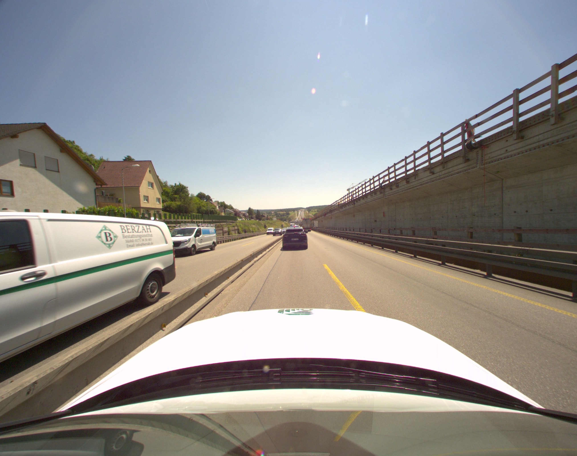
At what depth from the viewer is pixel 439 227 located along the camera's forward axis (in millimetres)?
13720

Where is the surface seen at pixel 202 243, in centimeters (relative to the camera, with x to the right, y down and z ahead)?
(-657, 117, 1573)

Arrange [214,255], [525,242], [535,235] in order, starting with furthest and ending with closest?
[214,255], [535,235], [525,242]

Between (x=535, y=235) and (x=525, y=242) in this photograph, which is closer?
(x=525, y=242)

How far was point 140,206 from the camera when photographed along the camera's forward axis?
3675 cm

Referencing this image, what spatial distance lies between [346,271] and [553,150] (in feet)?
24.9

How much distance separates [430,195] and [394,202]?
479cm

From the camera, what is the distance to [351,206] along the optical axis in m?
30.9

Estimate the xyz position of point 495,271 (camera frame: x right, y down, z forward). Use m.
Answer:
(6.69, 1.46, 7.12)

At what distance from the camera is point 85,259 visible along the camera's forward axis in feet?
9.93

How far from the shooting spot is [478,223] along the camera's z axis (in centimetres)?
1074

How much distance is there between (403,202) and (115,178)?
44380 mm

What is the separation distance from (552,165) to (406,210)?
10.3m

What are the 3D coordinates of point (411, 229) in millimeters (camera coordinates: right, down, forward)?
(7845, 146, 14280)

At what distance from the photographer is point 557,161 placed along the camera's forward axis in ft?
23.7

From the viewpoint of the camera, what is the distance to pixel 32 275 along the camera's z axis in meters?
2.55

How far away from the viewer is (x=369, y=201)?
76.6ft

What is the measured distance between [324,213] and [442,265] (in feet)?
171

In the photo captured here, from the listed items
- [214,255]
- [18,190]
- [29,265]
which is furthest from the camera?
[18,190]

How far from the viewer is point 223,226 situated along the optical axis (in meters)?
32.6

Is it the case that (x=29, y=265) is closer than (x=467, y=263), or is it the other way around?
(x=29, y=265)

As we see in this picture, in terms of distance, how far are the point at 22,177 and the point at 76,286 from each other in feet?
86.1

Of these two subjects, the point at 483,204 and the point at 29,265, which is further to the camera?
the point at 483,204
